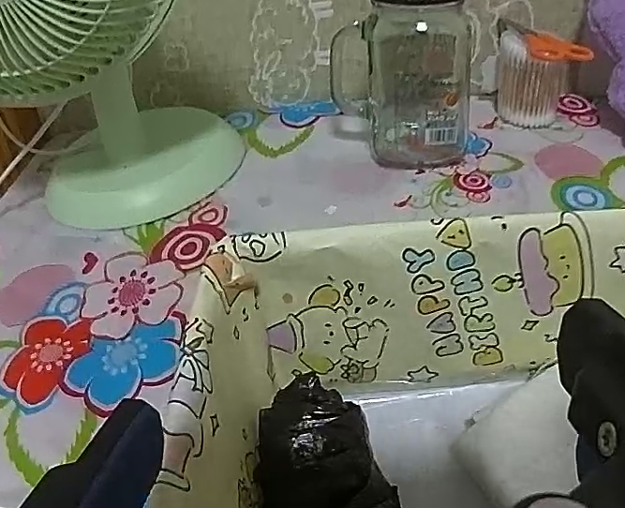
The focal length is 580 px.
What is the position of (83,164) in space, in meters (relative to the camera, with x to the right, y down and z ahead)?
(-0.192, -0.074, 0.452)

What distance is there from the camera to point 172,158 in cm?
43.8

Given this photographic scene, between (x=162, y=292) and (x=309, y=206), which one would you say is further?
(x=309, y=206)

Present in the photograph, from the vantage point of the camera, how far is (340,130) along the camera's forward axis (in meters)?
0.49

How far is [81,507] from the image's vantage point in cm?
8.0

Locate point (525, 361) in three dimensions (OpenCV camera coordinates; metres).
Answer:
(0.092, 0.047, 0.235)

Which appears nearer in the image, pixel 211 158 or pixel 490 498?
pixel 490 498

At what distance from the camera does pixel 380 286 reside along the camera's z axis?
0.703ft

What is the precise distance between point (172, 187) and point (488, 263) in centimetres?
27.4

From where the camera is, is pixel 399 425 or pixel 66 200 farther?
pixel 66 200

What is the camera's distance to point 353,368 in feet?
0.79

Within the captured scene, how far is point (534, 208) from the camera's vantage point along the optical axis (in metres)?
0.38

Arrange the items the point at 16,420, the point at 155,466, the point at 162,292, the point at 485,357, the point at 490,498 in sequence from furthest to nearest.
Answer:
the point at 162,292 → the point at 16,420 → the point at 485,357 → the point at 490,498 → the point at 155,466

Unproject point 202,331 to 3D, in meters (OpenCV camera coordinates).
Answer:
(-0.034, 0.024, 0.178)

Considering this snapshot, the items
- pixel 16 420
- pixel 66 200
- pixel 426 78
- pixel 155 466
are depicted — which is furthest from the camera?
pixel 66 200

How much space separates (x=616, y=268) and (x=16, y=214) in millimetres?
442

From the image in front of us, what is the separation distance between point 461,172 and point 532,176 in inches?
2.13

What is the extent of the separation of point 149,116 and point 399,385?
36.5 cm

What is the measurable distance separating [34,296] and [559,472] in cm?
32.9

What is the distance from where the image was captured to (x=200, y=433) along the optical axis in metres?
0.16

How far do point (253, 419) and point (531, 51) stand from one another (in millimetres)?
356

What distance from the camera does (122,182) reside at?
420mm

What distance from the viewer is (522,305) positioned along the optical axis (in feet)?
0.72
